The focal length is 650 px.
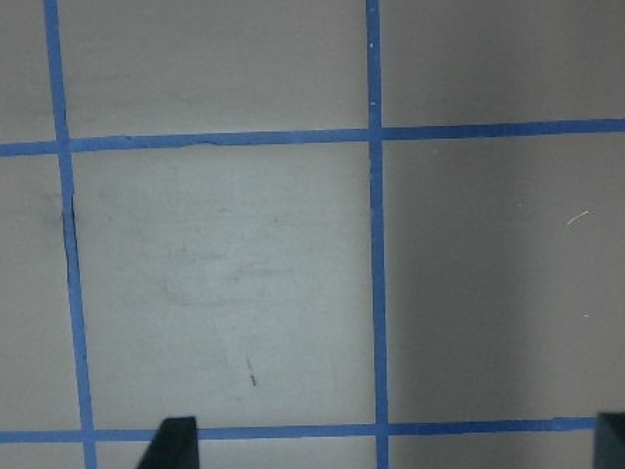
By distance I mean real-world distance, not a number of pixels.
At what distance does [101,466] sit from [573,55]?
1.634ft

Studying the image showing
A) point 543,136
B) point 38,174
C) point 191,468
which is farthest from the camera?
point 38,174

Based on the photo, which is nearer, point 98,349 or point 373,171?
point 373,171

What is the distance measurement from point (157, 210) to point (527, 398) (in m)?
0.329

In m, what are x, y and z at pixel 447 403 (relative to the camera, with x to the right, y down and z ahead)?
(0.109, 0.136, 0.525)

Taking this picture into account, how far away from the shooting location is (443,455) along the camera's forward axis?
53.4 cm

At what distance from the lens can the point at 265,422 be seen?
538 millimetres

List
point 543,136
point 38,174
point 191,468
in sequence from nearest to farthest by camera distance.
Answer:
point 191,468 < point 543,136 < point 38,174

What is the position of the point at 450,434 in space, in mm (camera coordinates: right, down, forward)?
(112, 162, 530)

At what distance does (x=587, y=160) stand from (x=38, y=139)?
421mm

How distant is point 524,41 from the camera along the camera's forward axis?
18.42 inches

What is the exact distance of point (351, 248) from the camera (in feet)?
1.662

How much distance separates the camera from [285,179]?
1.639 feet

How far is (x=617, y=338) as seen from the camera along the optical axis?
0.506m

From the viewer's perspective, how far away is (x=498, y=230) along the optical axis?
496mm

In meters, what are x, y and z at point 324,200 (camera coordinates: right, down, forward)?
(0.009, -0.026, 0.501)

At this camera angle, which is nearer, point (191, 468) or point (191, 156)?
point (191, 468)

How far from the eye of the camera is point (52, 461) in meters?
0.557

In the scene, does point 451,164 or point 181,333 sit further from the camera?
point 181,333

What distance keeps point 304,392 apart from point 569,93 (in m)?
0.312

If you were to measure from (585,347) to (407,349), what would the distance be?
140 millimetres

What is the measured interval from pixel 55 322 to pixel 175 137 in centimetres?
17.9

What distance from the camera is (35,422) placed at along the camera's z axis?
0.551 m
